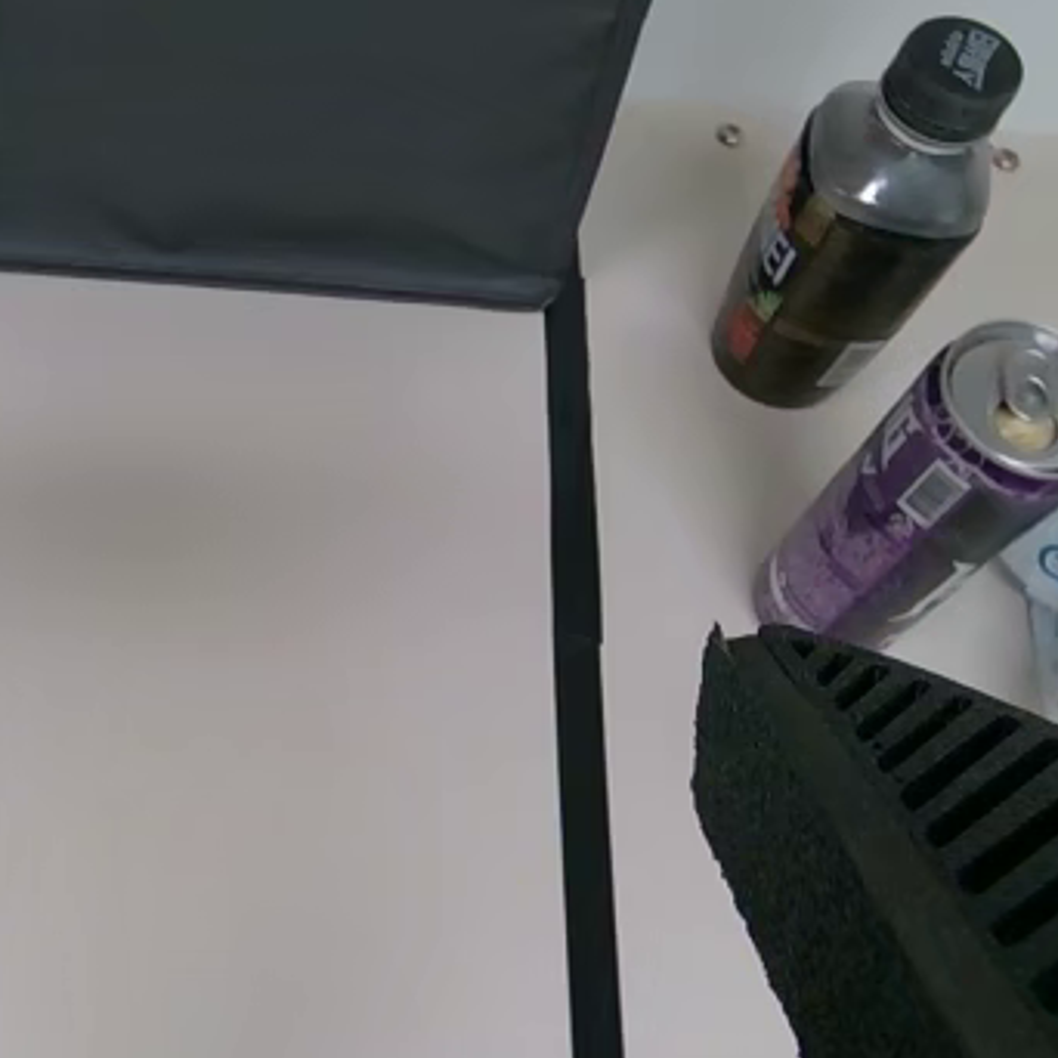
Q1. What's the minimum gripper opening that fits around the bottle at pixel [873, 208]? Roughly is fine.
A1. 3 inches.

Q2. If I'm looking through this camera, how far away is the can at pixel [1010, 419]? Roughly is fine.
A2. 14 inches.

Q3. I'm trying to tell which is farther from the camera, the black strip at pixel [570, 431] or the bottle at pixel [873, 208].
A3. The black strip.

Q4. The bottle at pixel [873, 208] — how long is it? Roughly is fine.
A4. 7 inches.

